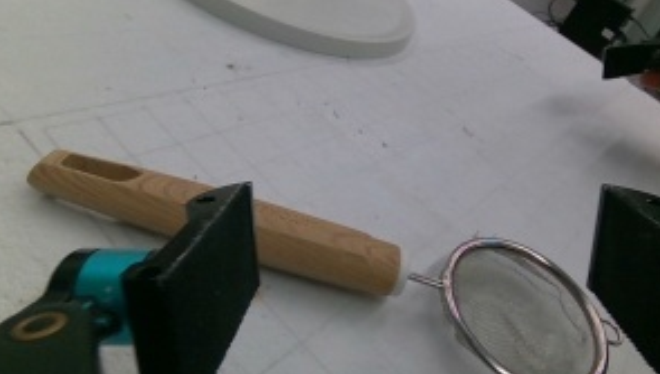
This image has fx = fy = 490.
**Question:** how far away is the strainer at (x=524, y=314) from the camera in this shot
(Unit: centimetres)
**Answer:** 19.9 centimeters

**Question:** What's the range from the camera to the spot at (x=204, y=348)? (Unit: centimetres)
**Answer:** 7.5 centimeters

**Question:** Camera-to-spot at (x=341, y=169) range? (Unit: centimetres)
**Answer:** 22.7 centimeters

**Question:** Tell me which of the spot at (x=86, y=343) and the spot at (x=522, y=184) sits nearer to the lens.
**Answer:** The spot at (x=86, y=343)

